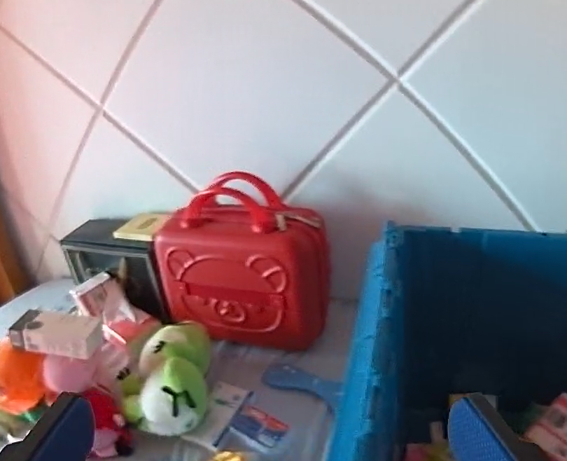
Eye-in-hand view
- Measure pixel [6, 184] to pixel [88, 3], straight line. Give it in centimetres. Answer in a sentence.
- The direct distance between pixel [6, 184] and pixel [88, 3] works out to 53.8 centimetres.
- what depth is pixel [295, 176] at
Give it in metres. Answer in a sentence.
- Along the camera's viewing axis, pixel [295, 176] is 0.750 metres out.
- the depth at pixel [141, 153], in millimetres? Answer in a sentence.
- The estimated depth of pixel [141, 153] from the camera is 810 millimetres.
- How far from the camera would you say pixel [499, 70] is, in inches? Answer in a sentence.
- In this image, the depth of pixel [499, 70] is roughly 22.5 inches.
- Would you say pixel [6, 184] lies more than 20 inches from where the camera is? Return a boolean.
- True
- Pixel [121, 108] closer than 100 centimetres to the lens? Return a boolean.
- True
